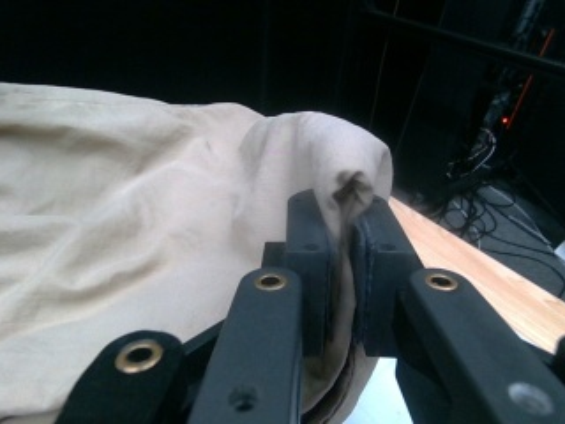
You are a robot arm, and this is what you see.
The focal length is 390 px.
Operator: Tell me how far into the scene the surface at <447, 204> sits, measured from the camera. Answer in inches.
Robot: 62.9
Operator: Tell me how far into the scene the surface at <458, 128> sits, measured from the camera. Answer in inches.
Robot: 53.3
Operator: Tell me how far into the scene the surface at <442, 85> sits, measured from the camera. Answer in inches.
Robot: 48.0
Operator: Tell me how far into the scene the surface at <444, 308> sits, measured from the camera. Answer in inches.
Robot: 2.4
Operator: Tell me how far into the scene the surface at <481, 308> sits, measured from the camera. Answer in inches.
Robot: 2.4
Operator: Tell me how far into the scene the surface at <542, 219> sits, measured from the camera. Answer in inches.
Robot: 60.7
